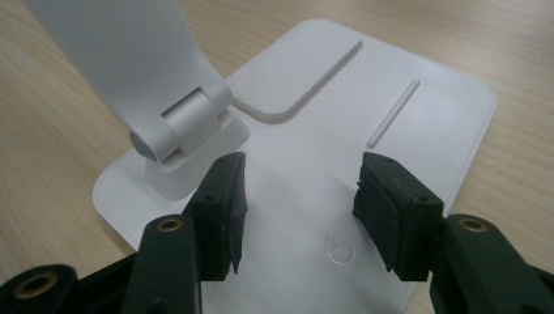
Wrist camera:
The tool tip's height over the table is 2.0 cm.
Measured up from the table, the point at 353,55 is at 1.8 cm.
